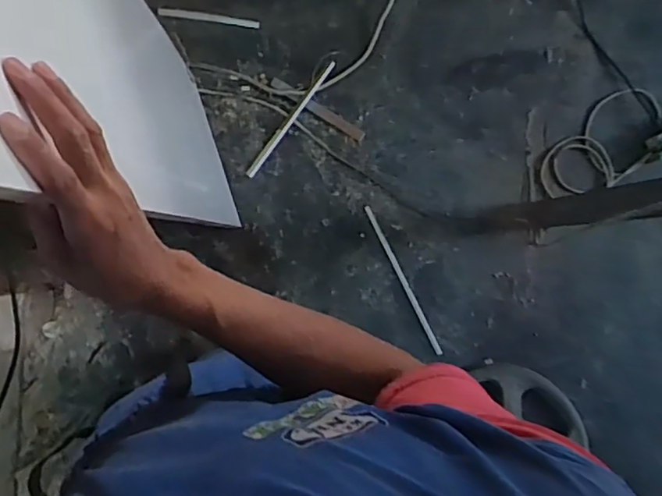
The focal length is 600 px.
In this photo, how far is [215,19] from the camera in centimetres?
147.5

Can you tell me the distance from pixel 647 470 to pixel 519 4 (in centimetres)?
126.4

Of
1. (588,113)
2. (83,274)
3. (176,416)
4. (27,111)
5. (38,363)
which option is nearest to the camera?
(27,111)

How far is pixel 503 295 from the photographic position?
1533mm

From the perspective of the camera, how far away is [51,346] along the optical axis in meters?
1.400

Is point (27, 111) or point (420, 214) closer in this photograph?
point (27, 111)

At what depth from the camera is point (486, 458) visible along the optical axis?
31.0 centimetres

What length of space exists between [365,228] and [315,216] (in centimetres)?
13.0

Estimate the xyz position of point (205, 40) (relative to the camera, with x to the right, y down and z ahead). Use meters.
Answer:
(-0.307, -0.510, 1.469)

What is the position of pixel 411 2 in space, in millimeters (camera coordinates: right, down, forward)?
(211, -641, 1563)

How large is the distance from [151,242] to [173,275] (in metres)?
0.030

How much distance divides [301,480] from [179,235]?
1227 mm

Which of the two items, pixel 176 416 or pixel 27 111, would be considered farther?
pixel 176 416

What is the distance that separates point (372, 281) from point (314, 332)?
100.6 cm

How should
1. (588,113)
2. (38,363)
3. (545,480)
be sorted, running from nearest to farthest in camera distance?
(545,480)
(38,363)
(588,113)

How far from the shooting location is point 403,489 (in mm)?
293

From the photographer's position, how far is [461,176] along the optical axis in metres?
1.499

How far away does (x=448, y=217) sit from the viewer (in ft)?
5.017

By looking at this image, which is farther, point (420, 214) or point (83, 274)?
point (420, 214)

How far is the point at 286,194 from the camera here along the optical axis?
1482mm

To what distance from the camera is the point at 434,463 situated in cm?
31.0

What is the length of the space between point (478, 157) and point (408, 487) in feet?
4.179

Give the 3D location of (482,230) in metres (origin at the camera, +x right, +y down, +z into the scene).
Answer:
(0.379, -0.044, 1.496)
